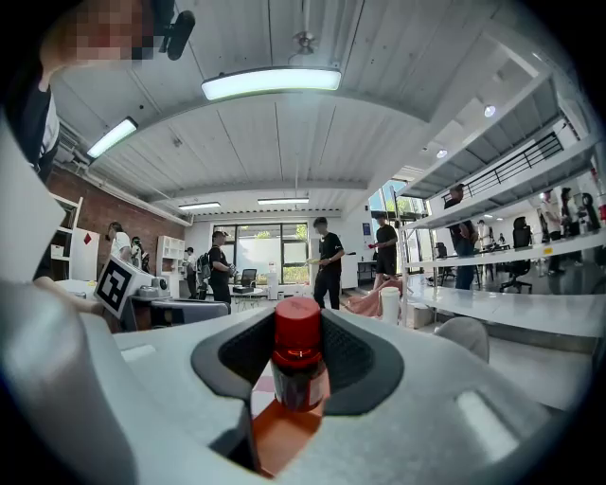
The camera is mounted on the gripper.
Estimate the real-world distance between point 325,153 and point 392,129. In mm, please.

1136 millimeters.

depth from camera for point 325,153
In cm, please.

222.0 centimeters.

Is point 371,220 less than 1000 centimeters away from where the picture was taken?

Yes.

